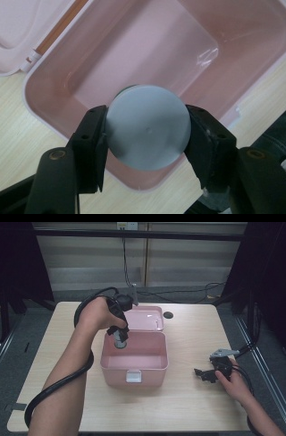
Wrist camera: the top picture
camera-to-open pink box at 253,81 distance:
184 mm
breadth of the grey can at 148,126:
37 mm
measured depth of the grey can at 148,126:
84 mm
